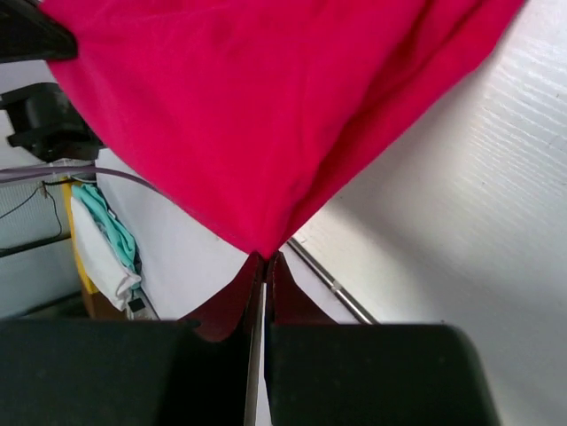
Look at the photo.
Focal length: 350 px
more distant of the spot at (184, 180) / the spot at (445, 264) = spot at (445, 264)
more distant of the spot at (138, 245) / the spot at (356, 257) = spot at (138, 245)
more distant of the spot at (104, 106) / the spot at (299, 169) = spot at (104, 106)
d(the spot at (184, 180), the spot at (138, 245)) (centimeters) = 61.0
lens-to-spot at (446, 233) distance (centimeters) = 20.2
the spot at (104, 106) to the spot at (356, 257) straight line (centimeters) = 19.4
